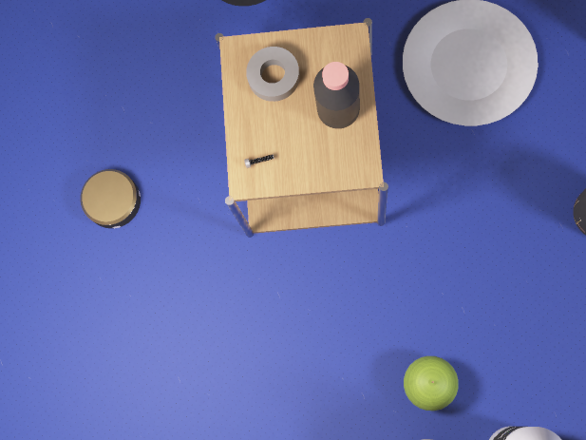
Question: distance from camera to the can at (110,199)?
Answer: 4.6 ft

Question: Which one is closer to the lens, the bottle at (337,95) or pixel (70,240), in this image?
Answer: the bottle at (337,95)

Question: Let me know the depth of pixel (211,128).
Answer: 4.8 ft

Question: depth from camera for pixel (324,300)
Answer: 4.6 ft

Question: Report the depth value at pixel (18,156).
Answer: 4.8 ft

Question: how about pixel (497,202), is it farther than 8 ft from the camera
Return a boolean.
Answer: false

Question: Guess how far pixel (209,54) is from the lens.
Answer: 4.9 ft

